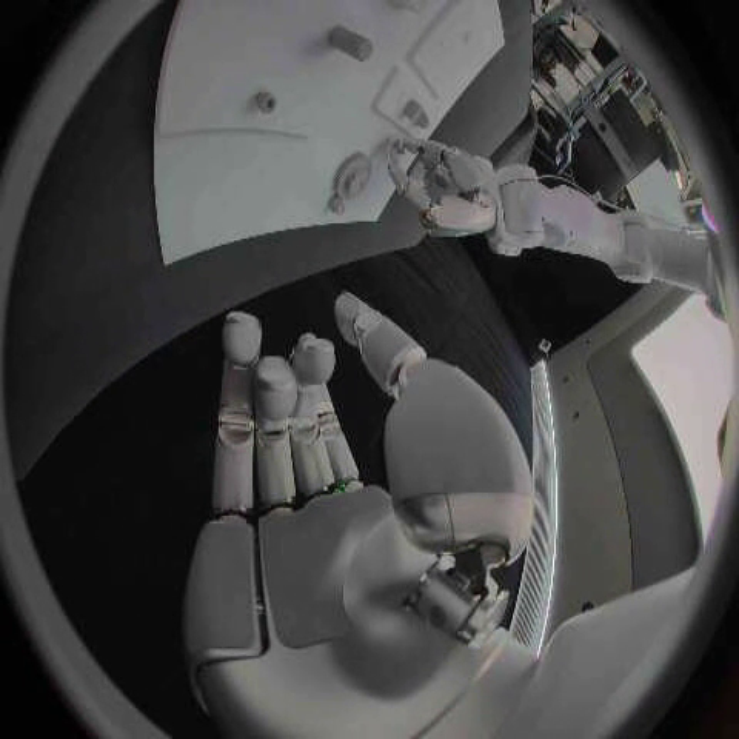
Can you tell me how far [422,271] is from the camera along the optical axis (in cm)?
159.7

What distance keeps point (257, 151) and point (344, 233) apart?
0.806ft

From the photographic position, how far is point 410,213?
494 mm

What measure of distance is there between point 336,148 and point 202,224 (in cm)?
15.8

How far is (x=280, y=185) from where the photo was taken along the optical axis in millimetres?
180

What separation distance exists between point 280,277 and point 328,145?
0.188 meters

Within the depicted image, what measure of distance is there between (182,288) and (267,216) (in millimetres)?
118

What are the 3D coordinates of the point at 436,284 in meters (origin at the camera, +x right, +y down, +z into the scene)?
(0.640, -0.590, 1.693)

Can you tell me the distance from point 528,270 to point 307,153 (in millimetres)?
4311

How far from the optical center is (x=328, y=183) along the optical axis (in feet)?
0.742

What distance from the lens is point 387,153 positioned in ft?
0.793

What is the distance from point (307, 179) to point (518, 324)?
4.843 metres

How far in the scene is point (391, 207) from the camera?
0.407m

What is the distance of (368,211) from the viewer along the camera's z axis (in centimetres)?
34.5

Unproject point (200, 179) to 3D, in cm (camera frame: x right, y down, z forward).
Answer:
(-13.1, -12.3, 11.0)

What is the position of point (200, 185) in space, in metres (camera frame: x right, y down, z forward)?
(-0.133, -0.121, 0.114)

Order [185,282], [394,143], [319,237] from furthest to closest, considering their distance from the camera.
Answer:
1. [319,237]
2. [394,143]
3. [185,282]

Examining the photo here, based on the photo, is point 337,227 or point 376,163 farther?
point 337,227

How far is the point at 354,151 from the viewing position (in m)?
0.207

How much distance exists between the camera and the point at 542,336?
11.602ft

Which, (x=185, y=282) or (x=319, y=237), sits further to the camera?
(x=319, y=237)

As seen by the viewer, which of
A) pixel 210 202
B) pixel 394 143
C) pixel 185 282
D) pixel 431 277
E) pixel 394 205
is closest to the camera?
pixel 210 202

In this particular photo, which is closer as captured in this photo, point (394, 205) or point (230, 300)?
point (230, 300)
